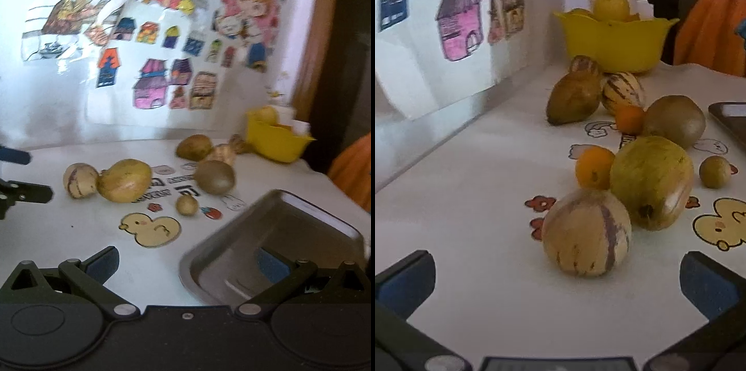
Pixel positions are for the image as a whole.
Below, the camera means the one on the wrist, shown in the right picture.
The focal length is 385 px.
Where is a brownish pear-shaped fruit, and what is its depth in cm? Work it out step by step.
Position in the image: (573, 102)
Edge pixels: (549, 98), (600, 98)
Span in the image = 600 - 549 = 51 px
Real span ≈ 5.6 cm
Depth = focal length · real span / span in the image = 385 · 5.6 / 51 = 42.3 cm
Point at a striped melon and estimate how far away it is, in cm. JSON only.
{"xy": [586, 234], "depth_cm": 18.5}
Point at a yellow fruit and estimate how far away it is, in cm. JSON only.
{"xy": [610, 5], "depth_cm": 54.1}
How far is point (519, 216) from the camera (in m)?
0.252
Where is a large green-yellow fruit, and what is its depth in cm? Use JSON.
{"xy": [651, 181], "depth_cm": 21.7}
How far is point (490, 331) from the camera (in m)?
0.163
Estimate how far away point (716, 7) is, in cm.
87.0
